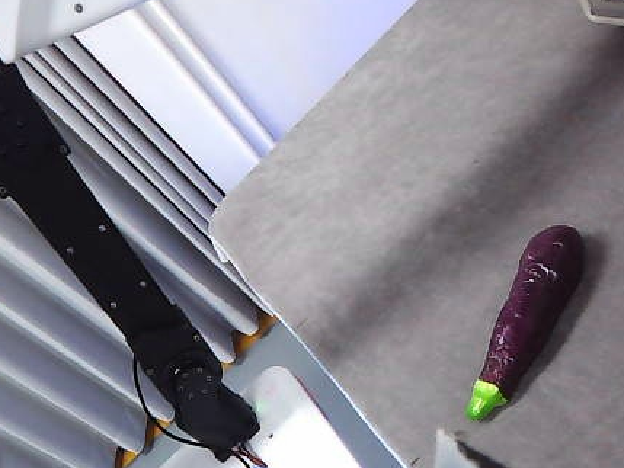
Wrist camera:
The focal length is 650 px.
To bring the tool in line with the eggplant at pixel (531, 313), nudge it right.
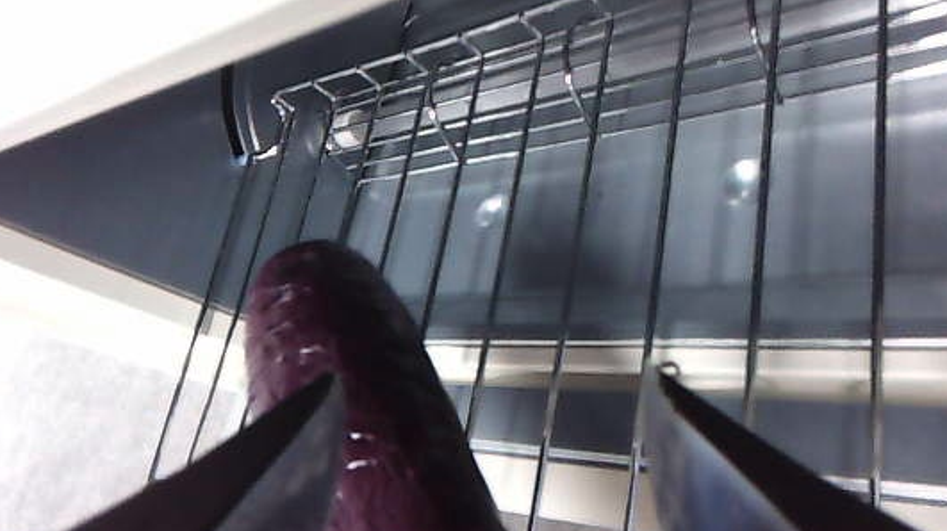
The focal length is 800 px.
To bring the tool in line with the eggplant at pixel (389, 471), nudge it left.
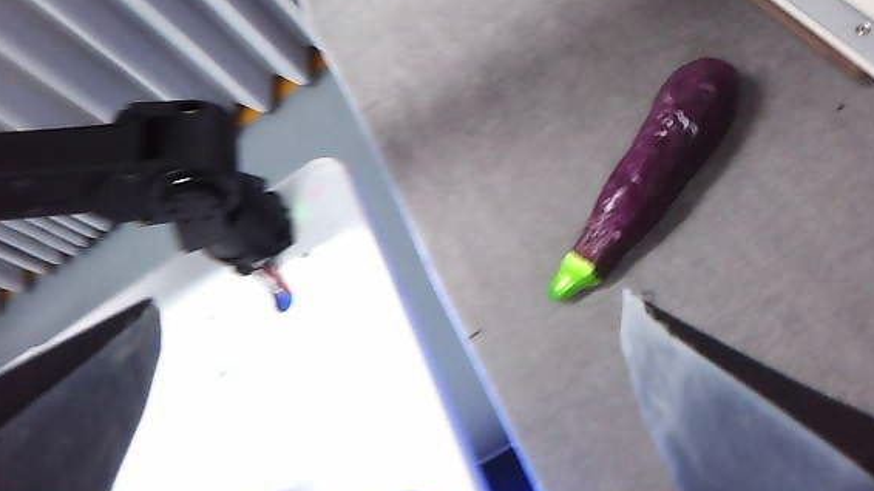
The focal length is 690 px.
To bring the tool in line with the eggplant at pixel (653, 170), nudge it right.
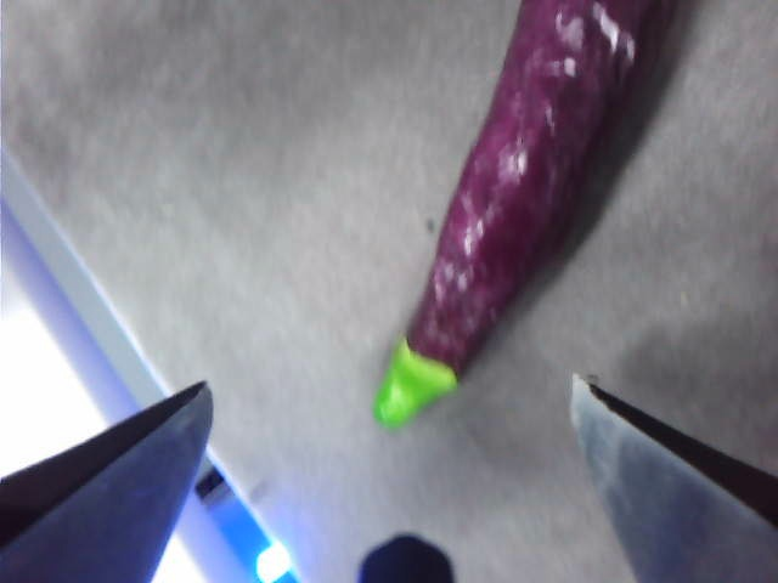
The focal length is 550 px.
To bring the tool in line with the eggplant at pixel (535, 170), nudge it right.
